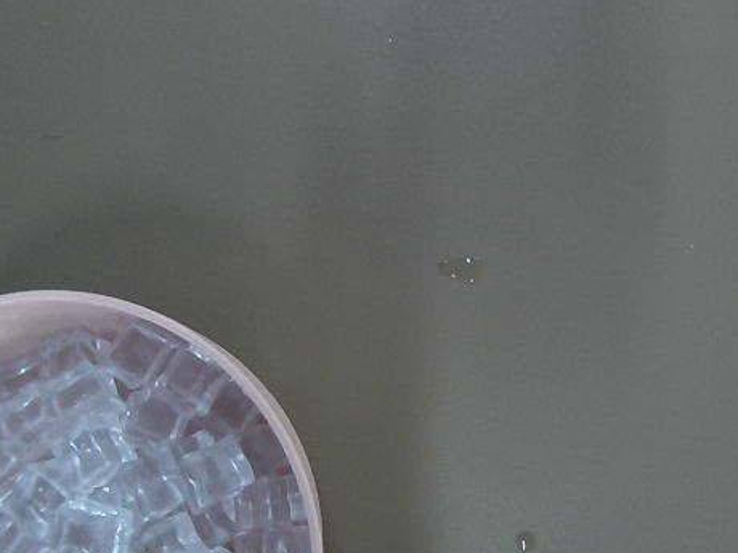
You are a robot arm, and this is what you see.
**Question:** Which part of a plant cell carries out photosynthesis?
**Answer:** The chloroplast

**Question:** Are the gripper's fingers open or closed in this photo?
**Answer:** Can't tell; no fingers are visible

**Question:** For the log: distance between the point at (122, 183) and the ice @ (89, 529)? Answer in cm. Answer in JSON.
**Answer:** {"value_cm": 16.7}

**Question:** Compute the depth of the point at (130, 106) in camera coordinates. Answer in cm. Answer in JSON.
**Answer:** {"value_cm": 38.3}

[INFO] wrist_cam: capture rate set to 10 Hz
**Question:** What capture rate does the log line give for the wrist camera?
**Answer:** The capture rate is set to 10 Hz.

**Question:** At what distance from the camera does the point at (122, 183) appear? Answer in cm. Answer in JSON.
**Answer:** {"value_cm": 38.2}

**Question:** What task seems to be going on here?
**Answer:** It may involve the container of clear cubes, but the photo doesn't show a clear task.

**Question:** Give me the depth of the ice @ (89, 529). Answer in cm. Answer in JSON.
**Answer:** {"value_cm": 30.8}

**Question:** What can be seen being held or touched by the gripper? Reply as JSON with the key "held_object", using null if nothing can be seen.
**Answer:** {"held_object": null}

